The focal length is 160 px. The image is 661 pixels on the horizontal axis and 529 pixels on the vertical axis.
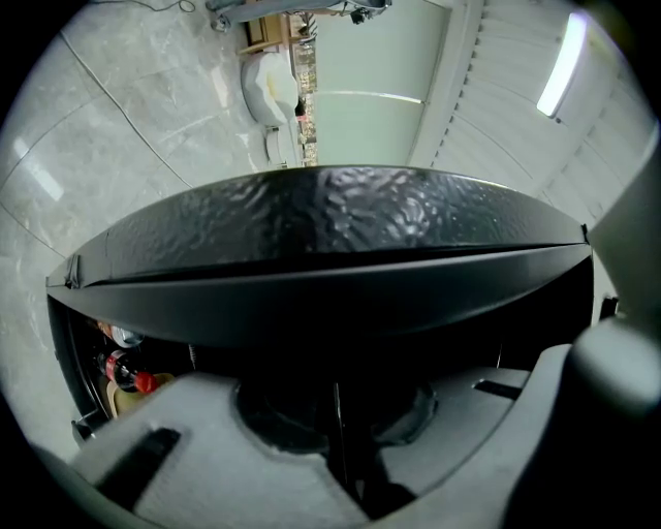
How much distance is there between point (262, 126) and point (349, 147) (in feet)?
5.230

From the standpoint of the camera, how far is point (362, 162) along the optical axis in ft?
9.104

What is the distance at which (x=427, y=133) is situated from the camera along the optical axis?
1962mm

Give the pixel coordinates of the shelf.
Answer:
(336, 408)

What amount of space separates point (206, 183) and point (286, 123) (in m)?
1.718

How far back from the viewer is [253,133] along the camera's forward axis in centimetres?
128.6

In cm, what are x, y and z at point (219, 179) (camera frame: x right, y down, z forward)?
(-72.6, -55.5, 83.0)

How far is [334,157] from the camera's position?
266.4cm

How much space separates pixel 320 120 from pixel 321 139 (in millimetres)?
352

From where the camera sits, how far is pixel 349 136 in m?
2.295

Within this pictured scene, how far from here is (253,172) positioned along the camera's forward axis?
1350 millimetres

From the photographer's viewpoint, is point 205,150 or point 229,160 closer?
point 205,150

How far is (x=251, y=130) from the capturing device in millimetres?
1226

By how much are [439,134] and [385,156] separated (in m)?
1.081

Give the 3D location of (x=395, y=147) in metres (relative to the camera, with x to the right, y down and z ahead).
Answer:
(1.238, -2.211, 2.440)

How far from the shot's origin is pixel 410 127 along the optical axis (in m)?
2.057

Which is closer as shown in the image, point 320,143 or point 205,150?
point 205,150
